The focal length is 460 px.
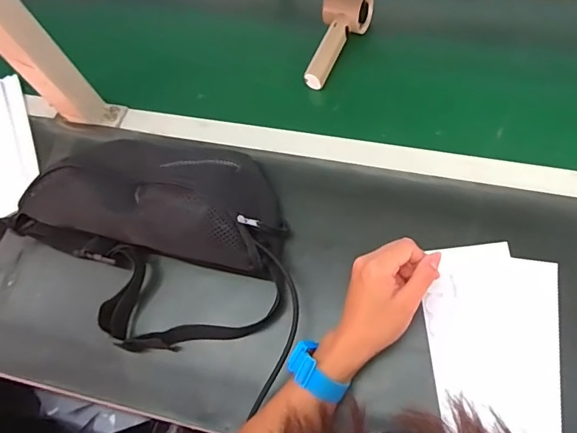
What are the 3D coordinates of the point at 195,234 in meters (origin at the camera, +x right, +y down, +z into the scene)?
(-0.091, 0.016, 0.491)

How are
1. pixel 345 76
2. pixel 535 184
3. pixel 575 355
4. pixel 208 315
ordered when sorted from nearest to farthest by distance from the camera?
pixel 575 355 → pixel 535 184 → pixel 208 315 → pixel 345 76

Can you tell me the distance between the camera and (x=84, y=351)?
54.9 centimetres

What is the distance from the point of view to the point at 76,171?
1.761ft

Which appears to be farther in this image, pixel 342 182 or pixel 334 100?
pixel 334 100

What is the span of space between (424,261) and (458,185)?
13.6 cm

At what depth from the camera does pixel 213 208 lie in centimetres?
48.2

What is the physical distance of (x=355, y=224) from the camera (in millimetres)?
526

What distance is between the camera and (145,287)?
553mm

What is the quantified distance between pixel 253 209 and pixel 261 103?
0.183 m

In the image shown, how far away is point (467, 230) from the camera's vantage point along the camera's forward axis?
1.597 ft

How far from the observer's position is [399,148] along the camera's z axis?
558mm

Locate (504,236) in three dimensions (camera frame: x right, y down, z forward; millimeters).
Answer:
(233, 20, 478)

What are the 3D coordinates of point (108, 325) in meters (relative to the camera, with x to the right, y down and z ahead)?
(-0.180, 0.108, 0.519)

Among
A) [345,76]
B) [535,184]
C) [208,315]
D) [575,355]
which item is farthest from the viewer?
[345,76]

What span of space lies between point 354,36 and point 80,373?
52.5 centimetres

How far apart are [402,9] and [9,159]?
1.879 feet

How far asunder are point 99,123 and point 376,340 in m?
0.457

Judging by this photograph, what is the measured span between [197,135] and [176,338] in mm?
252

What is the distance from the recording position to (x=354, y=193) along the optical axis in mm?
535

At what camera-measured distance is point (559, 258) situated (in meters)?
0.458

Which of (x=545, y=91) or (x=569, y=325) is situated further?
(x=545, y=91)

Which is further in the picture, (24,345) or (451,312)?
(24,345)
